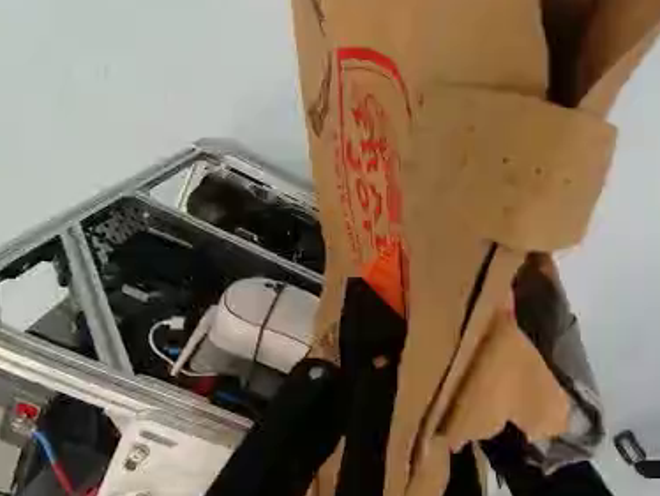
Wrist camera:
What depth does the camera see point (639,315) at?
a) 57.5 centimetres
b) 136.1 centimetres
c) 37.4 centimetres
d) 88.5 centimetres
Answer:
d
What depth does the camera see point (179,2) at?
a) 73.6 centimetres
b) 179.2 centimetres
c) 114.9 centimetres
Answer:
a
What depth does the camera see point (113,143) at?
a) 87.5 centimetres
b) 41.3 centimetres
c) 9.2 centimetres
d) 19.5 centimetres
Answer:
a
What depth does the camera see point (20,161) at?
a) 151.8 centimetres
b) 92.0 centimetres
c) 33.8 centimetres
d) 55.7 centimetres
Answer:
b
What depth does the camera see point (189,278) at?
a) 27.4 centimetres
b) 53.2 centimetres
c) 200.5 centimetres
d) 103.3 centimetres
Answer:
b
